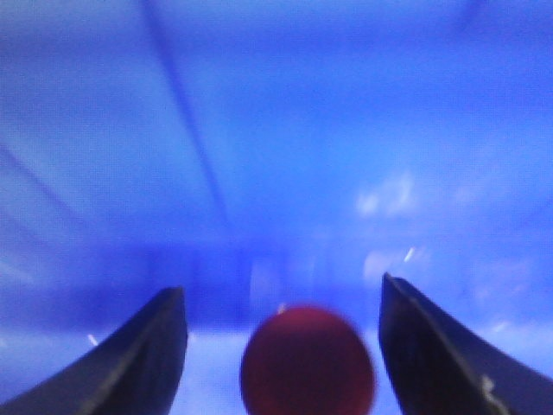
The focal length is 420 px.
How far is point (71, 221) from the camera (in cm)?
19.1
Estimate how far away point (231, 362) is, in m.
0.198
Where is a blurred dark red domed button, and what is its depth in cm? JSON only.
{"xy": [308, 361], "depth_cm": 12.4}
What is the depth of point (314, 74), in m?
0.116
